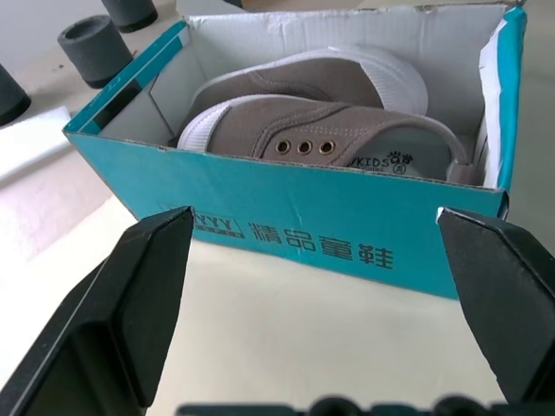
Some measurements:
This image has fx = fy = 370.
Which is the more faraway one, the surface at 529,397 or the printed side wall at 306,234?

The printed side wall at 306,234 is deeper.

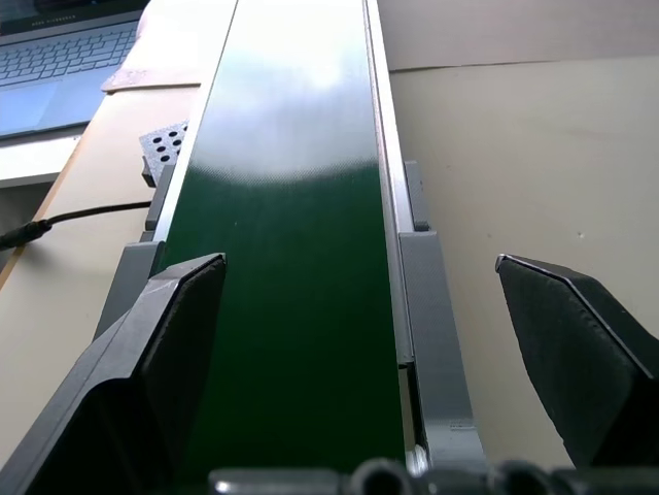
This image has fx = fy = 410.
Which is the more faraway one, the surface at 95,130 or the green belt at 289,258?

The surface at 95,130 is deeper.

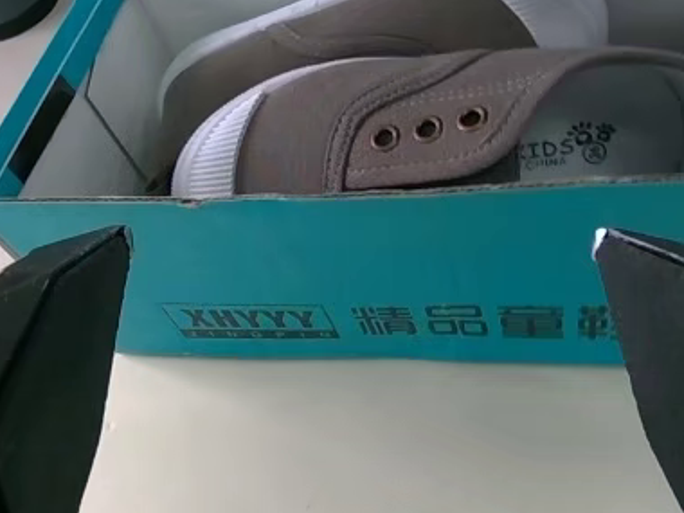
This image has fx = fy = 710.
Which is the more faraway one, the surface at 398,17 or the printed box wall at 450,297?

The surface at 398,17 is deeper.

